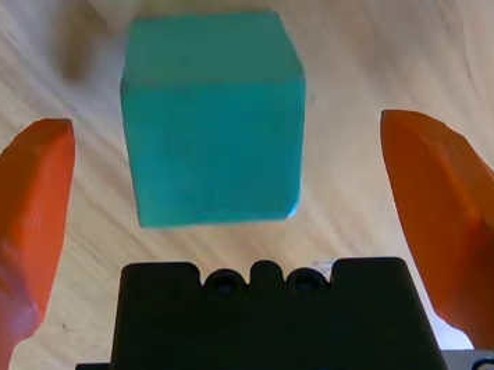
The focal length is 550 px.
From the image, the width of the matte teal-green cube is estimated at 4.0 centimeters.
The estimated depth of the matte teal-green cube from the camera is 11.8 centimeters.
